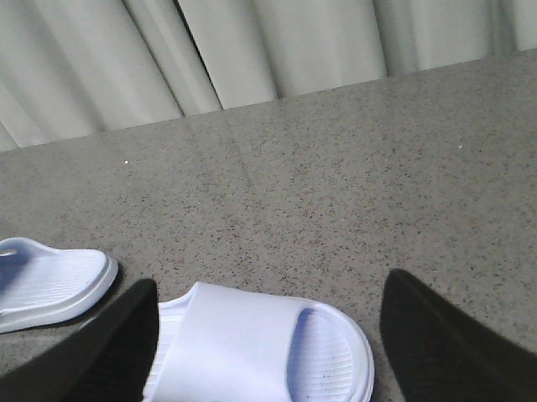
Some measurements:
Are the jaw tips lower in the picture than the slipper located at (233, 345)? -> no
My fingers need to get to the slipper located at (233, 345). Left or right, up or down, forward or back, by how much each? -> 2.3 centimeters to the left, 11.0 centimeters down and 11.0 centimeters forward
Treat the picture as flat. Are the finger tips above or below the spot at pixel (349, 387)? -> above
